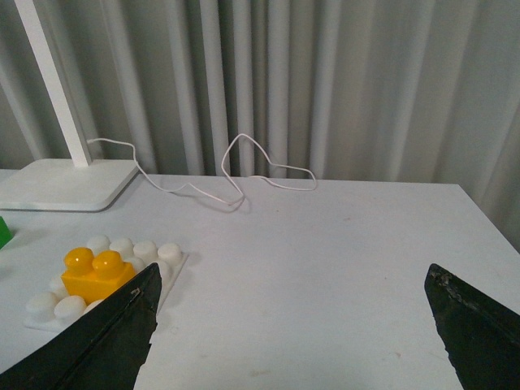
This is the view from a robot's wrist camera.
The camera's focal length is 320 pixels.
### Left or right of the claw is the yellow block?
left

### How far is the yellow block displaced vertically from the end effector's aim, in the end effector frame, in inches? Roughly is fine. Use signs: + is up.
-6

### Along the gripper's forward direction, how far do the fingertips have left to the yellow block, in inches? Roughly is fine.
6

